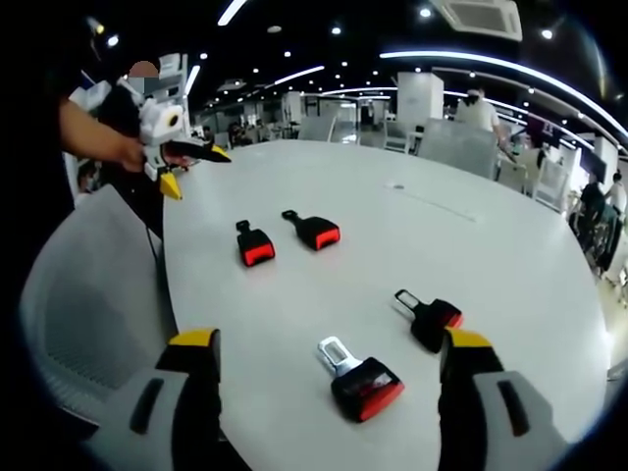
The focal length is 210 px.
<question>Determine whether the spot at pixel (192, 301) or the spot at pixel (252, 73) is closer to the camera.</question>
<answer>the spot at pixel (192, 301)</answer>
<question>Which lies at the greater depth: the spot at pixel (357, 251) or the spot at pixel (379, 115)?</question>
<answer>the spot at pixel (379, 115)</answer>
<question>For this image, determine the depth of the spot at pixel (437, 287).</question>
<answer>249 mm</answer>
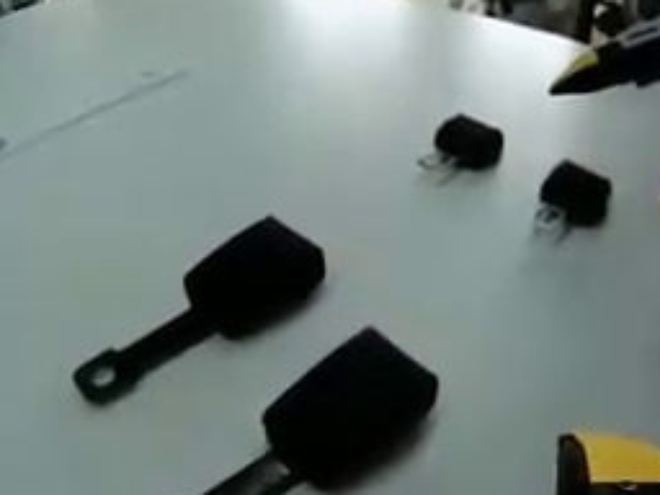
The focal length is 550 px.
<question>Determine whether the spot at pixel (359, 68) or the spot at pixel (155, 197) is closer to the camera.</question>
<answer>the spot at pixel (155, 197)</answer>
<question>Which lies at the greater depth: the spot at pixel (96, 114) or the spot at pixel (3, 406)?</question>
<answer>the spot at pixel (96, 114)</answer>
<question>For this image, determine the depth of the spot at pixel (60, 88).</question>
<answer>570 mm</answer>
